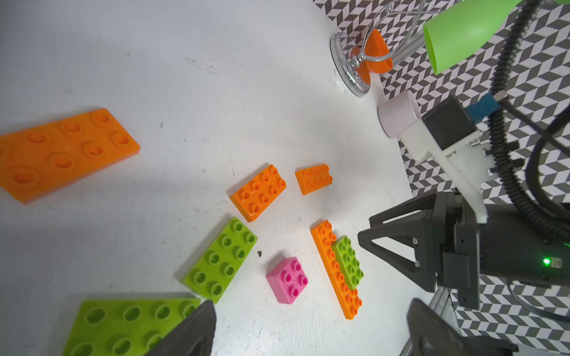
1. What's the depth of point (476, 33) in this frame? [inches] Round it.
About 12 inches.
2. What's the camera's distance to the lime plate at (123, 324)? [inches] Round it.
About 5 inches.
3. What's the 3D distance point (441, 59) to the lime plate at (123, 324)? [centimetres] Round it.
About 49 centimetres.
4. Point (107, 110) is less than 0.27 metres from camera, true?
Yes.
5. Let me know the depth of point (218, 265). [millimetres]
About 167 millimetres.
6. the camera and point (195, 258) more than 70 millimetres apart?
Yes.
